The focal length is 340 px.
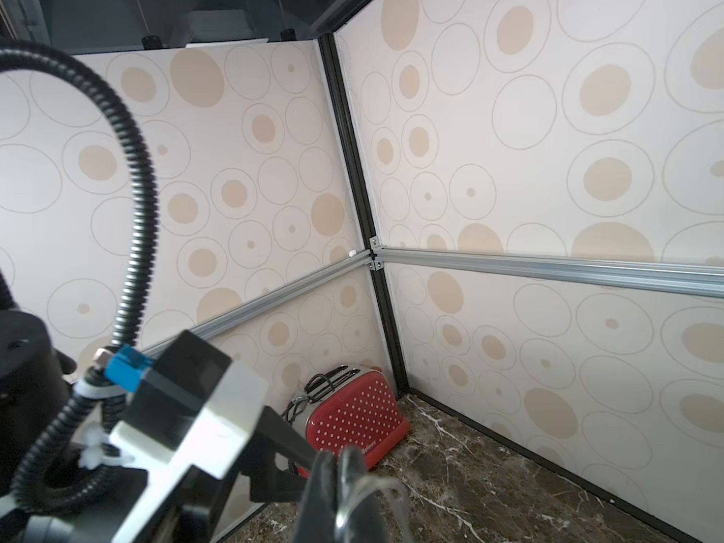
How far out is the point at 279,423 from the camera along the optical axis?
8.65 inches

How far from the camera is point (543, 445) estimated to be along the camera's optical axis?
78.5cm

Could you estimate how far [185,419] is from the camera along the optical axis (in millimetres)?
123

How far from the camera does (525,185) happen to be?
0.61 m

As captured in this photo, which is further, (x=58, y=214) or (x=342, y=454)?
(x=58, y=214)

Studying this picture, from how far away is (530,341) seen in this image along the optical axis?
719 mm

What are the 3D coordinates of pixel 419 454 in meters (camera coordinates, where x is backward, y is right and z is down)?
(-0.831, 0.134, 0.410)

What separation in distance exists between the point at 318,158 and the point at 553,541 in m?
0.86

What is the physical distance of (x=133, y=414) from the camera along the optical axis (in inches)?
4.88

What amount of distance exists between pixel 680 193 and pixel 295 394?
0.82 m

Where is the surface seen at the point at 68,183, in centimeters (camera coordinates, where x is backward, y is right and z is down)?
(-56.2, -51.7, -14.4)

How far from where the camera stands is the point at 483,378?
85.1 cm

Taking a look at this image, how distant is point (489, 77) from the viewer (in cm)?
59.0

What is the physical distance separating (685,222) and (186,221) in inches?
31.96

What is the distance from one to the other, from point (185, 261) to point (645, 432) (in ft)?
2.93

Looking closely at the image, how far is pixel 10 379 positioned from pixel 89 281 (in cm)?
58.4

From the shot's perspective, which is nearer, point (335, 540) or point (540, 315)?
point (335, 540)

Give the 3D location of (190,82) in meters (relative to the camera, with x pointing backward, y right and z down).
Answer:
(-0.667, -0.350, -0.356)

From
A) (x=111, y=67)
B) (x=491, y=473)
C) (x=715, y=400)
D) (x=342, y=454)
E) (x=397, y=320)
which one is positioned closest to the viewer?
(x=342, y=454)

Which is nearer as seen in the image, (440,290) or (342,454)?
(342,454)

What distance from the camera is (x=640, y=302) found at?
550 mm

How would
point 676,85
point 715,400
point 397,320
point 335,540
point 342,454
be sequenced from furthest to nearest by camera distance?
point 397,320, point 715,400, point 676,85, point 342,454, point 335,540

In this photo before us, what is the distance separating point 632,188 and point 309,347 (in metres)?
0.71
